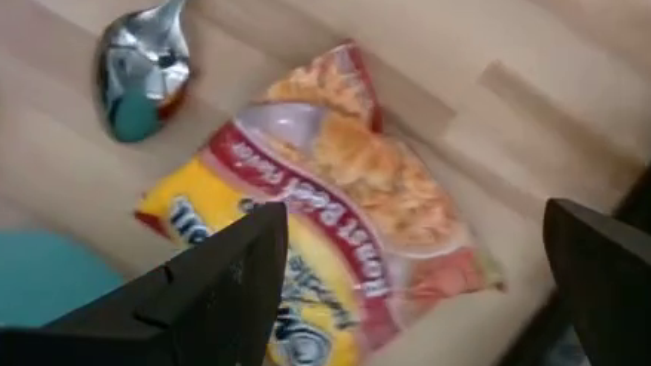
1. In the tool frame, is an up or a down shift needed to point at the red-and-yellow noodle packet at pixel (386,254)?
down
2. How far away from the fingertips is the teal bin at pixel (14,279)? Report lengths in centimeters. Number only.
22.1
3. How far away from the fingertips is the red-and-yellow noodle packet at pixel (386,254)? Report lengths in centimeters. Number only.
9.3
